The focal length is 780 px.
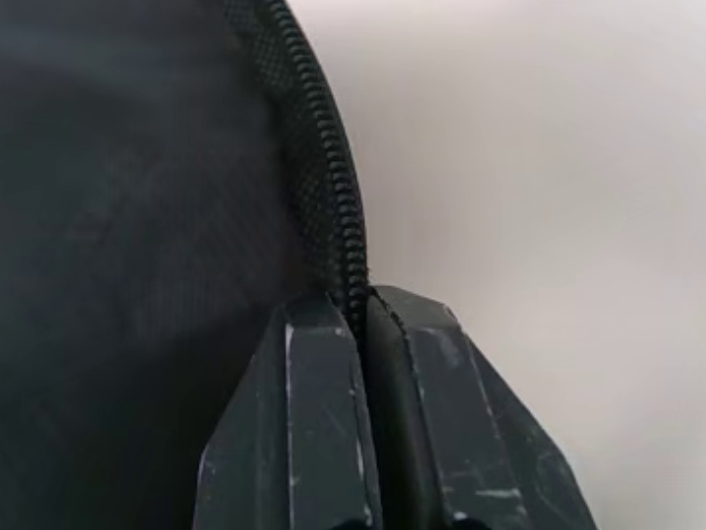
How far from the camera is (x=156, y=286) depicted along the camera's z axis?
106mm

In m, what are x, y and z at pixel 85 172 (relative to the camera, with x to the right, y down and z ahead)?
(-0.039, -0.013, 0.111)

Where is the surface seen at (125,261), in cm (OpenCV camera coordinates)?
(-3.2, -0.1, 10.7)

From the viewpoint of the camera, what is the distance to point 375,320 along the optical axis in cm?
8.8

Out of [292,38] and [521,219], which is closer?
[292,38]

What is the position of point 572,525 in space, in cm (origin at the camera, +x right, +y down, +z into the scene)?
(1.8, 2.1, 6.5)

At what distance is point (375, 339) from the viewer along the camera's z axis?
0.085 meters

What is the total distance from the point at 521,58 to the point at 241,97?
0.274 ft

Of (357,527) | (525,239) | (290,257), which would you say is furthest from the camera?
(525,239)

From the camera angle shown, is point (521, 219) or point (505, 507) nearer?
point (505, 507)

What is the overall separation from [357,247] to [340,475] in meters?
0.039

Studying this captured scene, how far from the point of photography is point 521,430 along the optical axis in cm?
7.2

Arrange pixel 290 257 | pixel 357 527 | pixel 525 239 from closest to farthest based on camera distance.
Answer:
pixel 357 527 < pixel 290 257 < pixel 525 239

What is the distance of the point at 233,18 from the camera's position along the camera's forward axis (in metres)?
0.113

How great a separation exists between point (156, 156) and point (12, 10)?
0.126 feet

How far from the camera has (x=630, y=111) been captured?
16.9 cm

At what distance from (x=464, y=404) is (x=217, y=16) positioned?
0.234 ft

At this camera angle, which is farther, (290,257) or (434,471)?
(290,257)

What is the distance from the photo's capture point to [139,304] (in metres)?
0.105

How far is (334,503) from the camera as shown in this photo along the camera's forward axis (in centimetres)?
6.2

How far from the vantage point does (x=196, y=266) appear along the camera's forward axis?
0.347 ft
